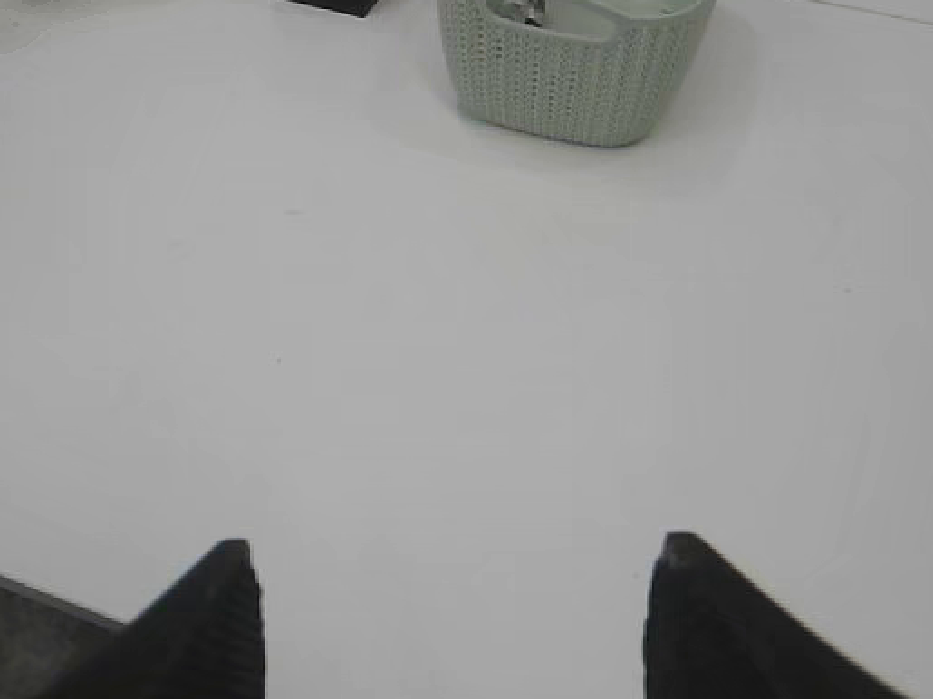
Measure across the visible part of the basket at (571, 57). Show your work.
Real span ~ 13.4 cm
Edge pixels: (448, 60), (691, 60)
Apparent span = 691 - 448 = 243 px
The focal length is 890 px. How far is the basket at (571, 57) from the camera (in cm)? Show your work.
Depth = focal length * real span / apparent span = 890 * 13.4 / 243 = 49.1 cm
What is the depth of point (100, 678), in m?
0.083
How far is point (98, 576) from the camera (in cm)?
35.3
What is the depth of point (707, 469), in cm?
38.9
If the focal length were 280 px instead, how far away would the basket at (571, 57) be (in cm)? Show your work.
Depth = focal length * real span / apparent span = 280 * 13.4 / 243 = 15.4 cm
